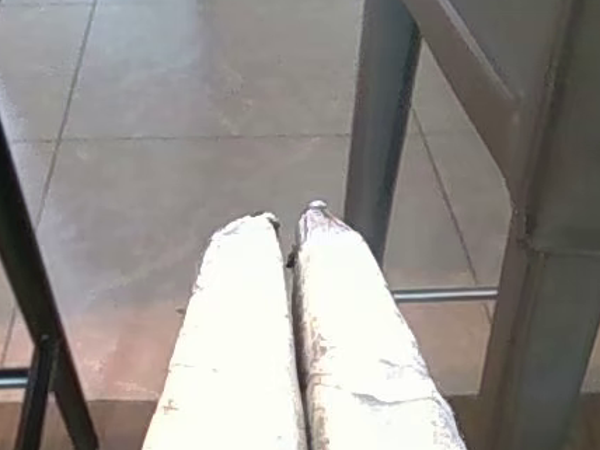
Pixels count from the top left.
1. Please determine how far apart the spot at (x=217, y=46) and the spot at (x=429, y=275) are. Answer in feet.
2.6
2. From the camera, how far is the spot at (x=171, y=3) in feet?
6.7
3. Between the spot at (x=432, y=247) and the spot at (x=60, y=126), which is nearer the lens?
spot at (x=432, y=247)
